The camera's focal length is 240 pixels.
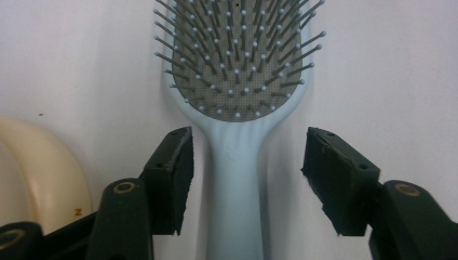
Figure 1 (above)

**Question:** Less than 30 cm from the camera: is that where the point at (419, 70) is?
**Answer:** yes

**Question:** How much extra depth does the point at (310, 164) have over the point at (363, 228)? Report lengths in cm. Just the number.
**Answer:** 2.0

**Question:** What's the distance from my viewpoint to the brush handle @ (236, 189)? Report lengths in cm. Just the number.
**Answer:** 10.0

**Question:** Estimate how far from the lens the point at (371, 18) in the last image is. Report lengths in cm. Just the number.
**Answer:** 13.1

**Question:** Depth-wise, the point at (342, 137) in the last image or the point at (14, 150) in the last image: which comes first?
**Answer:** point at (14, 150) in the last image

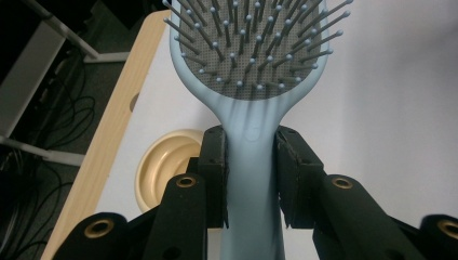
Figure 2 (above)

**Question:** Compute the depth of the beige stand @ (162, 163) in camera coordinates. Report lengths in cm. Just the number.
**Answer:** 26.9

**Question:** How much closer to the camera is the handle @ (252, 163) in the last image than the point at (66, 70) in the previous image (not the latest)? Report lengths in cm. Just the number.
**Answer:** 5.6

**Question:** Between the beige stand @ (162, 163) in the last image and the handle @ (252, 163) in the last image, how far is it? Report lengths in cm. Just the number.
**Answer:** 20.8

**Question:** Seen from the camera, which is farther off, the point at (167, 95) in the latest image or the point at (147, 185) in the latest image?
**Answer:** point at (167, 95) in the latest image

